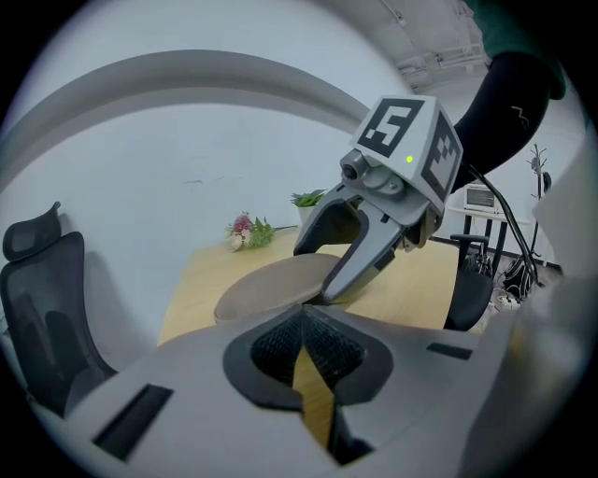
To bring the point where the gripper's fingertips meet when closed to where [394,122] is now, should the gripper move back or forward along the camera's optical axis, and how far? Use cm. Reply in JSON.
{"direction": "back", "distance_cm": 3.7}

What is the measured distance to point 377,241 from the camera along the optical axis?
9.8cm

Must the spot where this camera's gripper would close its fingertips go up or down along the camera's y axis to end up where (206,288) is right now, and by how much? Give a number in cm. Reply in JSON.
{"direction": "down", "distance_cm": 4.2}

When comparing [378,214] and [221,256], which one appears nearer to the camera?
[378,214]

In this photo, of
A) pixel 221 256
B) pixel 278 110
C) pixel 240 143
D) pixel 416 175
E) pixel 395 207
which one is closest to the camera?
pixel 416 175

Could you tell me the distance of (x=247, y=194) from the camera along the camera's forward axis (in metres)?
0.547

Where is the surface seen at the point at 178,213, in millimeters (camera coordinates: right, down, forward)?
(-439, -85, 416)

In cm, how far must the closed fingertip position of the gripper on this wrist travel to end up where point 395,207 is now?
10.1

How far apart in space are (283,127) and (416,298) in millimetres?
772

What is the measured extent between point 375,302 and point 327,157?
2.631 feet

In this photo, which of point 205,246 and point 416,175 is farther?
point 205,246

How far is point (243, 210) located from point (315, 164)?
45.0 cm

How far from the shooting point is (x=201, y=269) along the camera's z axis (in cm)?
29.4

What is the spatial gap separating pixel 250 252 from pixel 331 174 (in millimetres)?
660

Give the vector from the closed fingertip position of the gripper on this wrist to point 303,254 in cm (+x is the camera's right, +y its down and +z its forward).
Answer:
(-0.4, -3.0, 7.2)

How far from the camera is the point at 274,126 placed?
54.3 centimetres

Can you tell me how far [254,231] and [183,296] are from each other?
26.2 cm

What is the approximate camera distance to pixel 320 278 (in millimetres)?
128

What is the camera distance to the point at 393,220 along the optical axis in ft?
0.308

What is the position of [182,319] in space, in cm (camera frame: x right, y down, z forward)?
(-16.3, 11.6, 14.5)

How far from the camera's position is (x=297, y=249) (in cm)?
17.9

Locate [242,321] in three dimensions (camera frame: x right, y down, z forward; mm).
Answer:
(-33, 50, 72)

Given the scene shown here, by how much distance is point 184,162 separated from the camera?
0.391 metres

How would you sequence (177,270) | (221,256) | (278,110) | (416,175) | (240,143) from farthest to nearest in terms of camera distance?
1. (278,110)
2. (240,143)
3. (177,270)
4. (221,256)
5. (416,175)

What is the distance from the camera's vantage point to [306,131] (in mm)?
638

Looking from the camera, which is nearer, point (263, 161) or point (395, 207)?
point (395, 207)

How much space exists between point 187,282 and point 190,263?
0.119 metres
